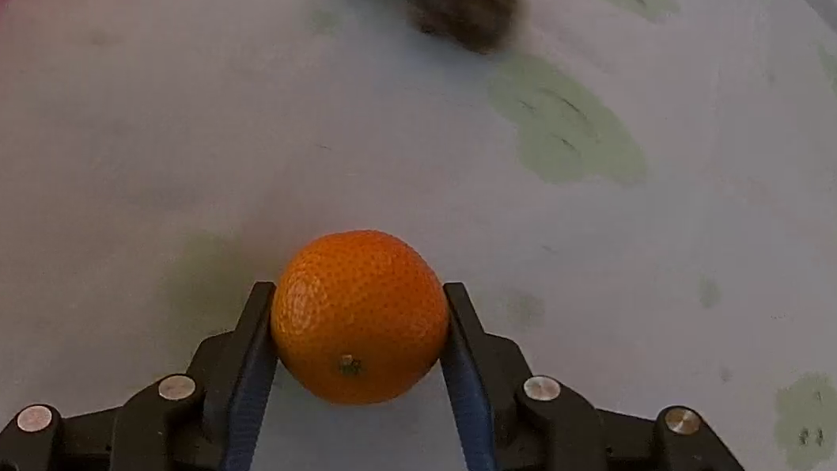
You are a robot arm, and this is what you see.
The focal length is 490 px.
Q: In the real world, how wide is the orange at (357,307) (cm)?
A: 3.8 centimeters.
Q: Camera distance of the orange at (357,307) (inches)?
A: 3.6 inches.
